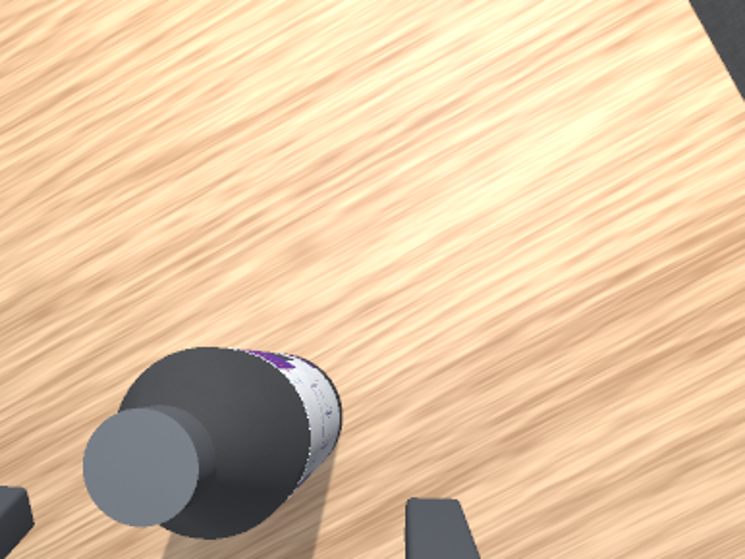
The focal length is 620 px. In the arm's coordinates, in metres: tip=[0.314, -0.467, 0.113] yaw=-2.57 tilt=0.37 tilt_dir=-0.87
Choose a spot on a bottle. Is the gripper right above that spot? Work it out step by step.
Bottle: at (234, 438)
Going straight down, the gripper lands at: (344, 419)
Offset right in the picture ≈ -0.016 m
Offset up in the picture ≈ 0.006 m (measured parallel to the ground, though from here the point appears below the landing spot)
Picture right, in the arm's axes = (cos(yaw), sin(yaw)) = (cos(-2.57), sin(-2.57)) = (-0.841, -0.541)
Picture up, in the arm's axes = (-sin(yaw), cos(yaw)) = (0.541, -0.841)
Move = offset right × picture right + offset up × picture up = -0.016 × (-0.841, -0.541) + 0.006 × (0.541, -0.841) = (0.017, 0.004) m
Target = tip + move = (0.314, -0.467) + (0.017, 0.004) = (0.331, -0.463) m
Length of the move = √(0.017² + 0.004²) = 0.017 m
Lined up (within 0.02 m)? 0.017 < 0.02, so yes
